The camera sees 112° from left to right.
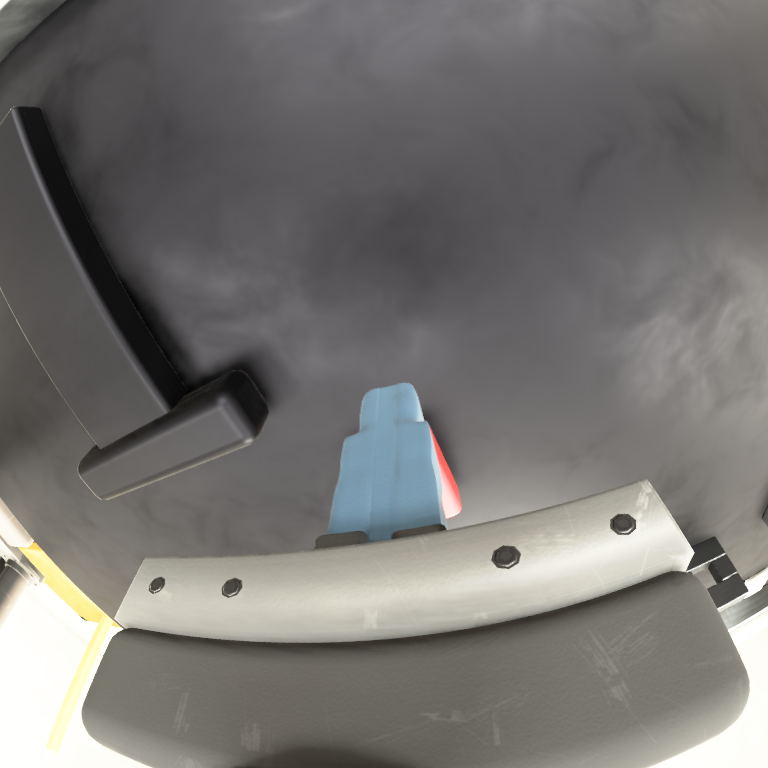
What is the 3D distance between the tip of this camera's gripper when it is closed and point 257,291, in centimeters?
11.4

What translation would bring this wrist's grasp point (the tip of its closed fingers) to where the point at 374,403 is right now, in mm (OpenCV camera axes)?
(-7, -2, -15)

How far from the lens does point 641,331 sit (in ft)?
0.71

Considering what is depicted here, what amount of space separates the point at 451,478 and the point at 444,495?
1.7 centimetres

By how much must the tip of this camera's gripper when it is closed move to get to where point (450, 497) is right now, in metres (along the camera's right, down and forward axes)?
(0.039, 0.064, 0.089)

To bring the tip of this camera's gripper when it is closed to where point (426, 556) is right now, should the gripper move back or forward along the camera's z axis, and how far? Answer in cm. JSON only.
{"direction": "back", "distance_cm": 9.3}

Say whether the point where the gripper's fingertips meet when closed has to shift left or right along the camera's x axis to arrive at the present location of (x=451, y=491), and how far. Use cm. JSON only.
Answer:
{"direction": "right", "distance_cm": 3.9}

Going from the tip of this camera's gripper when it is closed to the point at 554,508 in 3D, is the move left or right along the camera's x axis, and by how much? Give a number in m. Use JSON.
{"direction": "right", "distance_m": 0.026}

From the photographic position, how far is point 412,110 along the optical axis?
0.542 ft

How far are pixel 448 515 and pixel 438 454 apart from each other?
0.154 ft

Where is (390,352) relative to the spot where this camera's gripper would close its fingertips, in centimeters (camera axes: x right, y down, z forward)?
(0.0, -2.8, 7.4)

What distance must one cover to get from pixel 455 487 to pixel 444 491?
0.067 ft

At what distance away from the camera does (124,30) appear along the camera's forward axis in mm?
129

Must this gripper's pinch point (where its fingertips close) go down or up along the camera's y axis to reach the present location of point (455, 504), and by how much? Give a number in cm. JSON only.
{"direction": "down", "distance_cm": 7.0}

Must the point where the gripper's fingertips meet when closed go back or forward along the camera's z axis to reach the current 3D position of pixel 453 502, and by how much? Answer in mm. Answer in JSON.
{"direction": "forward", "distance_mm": 91}

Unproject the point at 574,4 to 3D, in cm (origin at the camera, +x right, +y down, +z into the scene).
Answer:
(10.6, -21.0, 12.5)

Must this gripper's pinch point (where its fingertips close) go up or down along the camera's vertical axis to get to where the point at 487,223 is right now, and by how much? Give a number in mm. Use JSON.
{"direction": "up", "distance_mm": 95}

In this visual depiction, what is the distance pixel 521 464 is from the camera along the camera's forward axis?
26.7 cm

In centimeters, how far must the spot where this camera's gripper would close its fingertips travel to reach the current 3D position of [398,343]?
7.9

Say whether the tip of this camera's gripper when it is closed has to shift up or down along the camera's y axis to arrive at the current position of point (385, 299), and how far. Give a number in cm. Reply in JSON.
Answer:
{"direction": "up", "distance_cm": 5.6}
